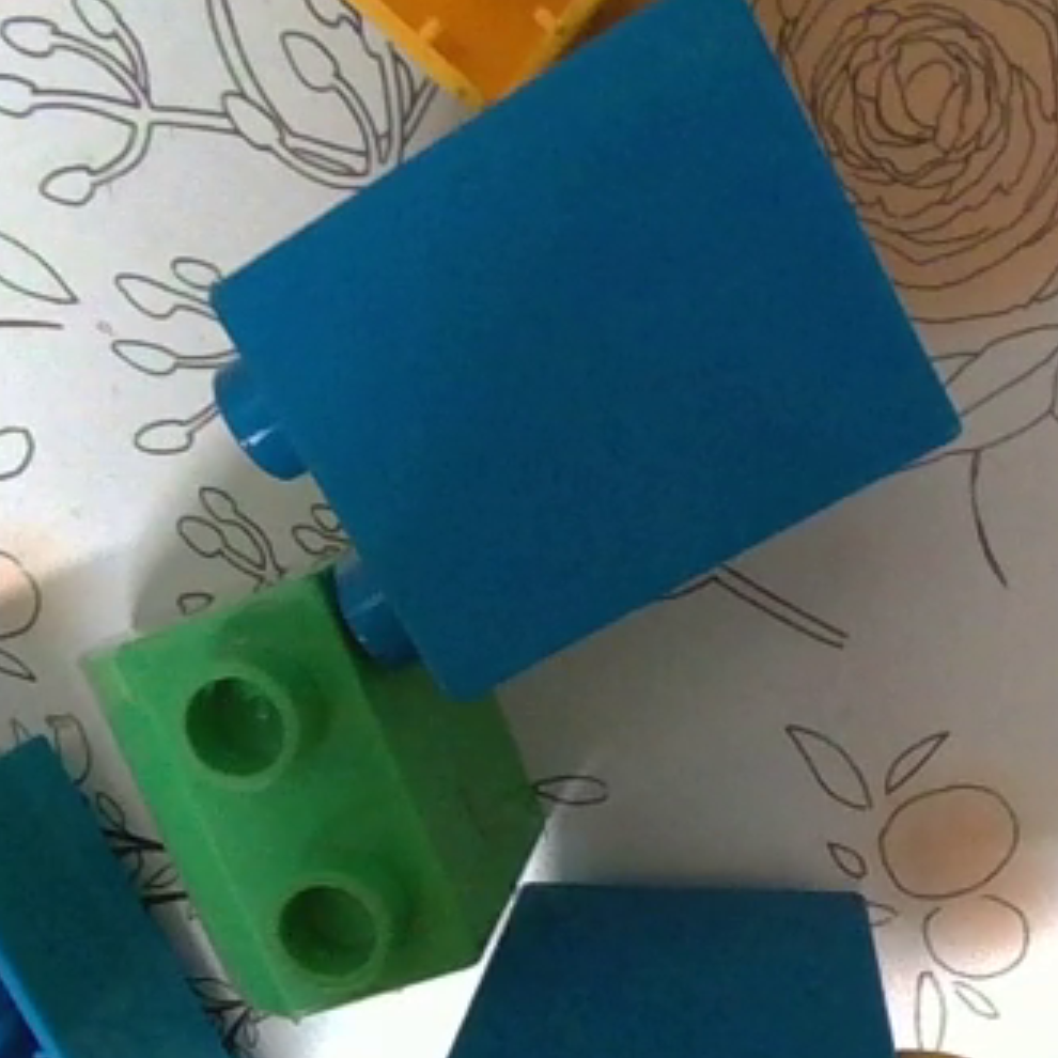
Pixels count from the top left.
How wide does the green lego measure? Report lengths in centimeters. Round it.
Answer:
3
